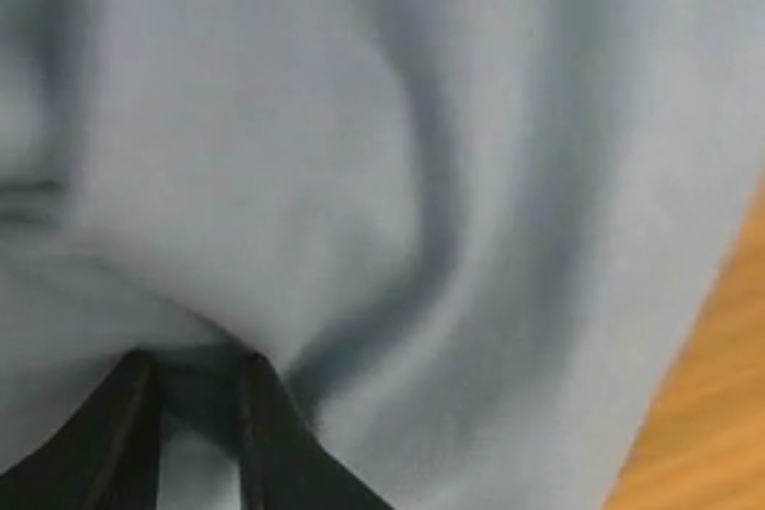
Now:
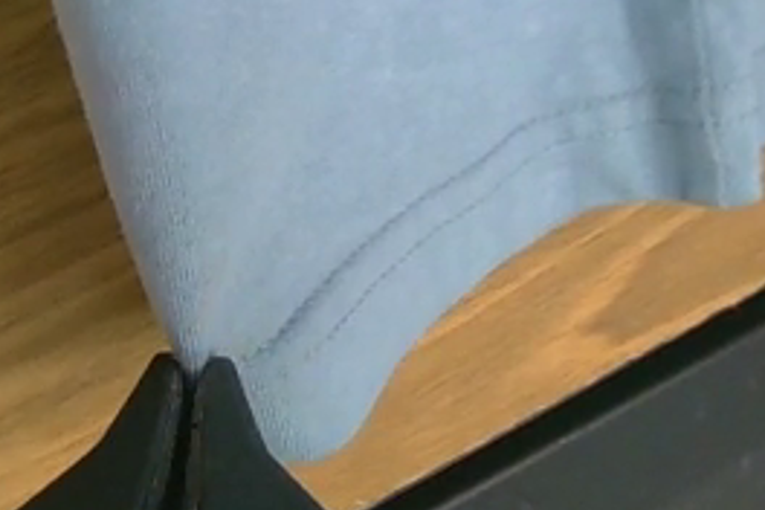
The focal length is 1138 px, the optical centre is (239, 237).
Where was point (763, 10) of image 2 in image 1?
out of view
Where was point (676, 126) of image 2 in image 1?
out of view
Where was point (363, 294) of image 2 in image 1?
out of view
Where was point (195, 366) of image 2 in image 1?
on the gripper
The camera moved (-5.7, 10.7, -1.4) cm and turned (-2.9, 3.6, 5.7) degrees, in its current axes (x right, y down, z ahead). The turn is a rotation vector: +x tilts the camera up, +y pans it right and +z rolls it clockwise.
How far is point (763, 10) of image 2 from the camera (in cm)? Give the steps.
Same point in image 1: out of view, so can't triangulate
Depth ≈ 21.9 cm
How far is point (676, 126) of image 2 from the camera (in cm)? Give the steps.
Same point in image 1: out of view, so can't triangulate
Depth ≈ 21.7 cm
